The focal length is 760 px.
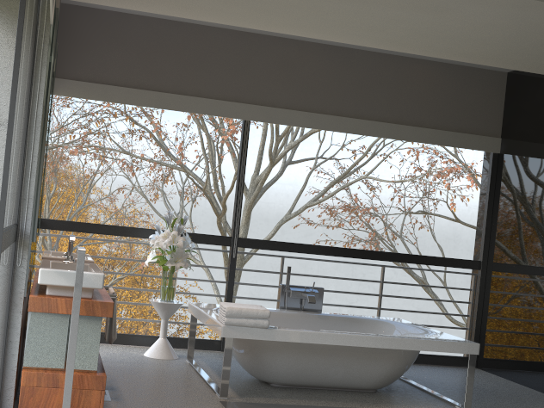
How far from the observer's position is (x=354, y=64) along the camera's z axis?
747 centimetres

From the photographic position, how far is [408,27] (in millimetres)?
5825

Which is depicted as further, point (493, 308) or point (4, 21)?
point (493, 308)

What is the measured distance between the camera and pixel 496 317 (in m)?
7.62

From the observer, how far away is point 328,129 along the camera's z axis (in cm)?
738

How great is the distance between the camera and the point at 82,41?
266 inches

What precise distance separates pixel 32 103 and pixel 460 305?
7.06 metres

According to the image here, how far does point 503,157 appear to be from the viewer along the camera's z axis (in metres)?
7.81

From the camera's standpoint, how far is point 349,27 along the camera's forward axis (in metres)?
5.95

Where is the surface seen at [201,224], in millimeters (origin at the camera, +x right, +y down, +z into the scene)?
(-798, 230, 8624)

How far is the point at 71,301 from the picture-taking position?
401cm

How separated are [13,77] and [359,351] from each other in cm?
367

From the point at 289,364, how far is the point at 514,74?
158 inches

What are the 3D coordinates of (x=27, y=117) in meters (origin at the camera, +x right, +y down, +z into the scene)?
(-1.29, -0.46, 3.98)

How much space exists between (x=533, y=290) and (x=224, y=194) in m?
13.3

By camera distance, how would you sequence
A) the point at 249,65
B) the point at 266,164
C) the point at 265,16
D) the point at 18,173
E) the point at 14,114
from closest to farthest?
the point at 14,114 < the point at 18,173 < the point at 265,16 < the point at 249,65 < the point at 266,164

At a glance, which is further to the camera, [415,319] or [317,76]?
[415,319]

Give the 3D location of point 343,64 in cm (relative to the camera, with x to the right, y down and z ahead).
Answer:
(68, -134, 744)

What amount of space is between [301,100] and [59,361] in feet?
13.2

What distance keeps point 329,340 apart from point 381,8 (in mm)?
2337

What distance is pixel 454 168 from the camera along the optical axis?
19584mm

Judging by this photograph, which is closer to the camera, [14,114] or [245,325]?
[14,114]

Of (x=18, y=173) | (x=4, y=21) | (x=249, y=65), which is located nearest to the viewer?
(x=18, y=173)
